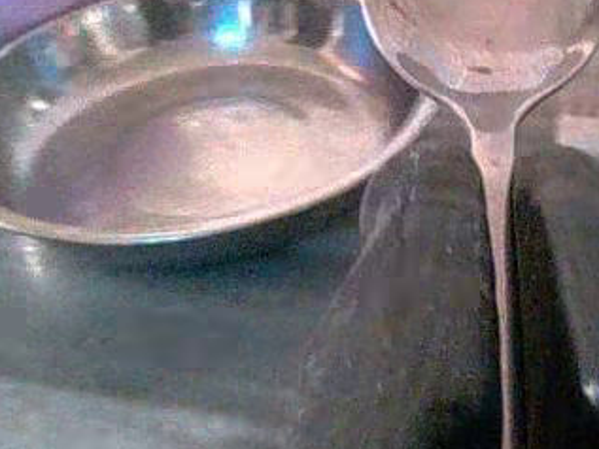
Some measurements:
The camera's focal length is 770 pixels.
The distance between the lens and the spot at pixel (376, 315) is 6.4 cm.
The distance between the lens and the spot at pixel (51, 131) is 26.9 cm.
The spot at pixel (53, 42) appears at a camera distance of 28.4 cm.
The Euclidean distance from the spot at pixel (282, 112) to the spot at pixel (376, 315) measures 21.1 cm.
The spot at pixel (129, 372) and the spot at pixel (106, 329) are 1.7 cm apart.
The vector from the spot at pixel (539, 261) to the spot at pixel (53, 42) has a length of 24.9 cm.
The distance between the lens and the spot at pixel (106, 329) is 21.2 cm.
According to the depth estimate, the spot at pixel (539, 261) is 7.0 cm from the camera.
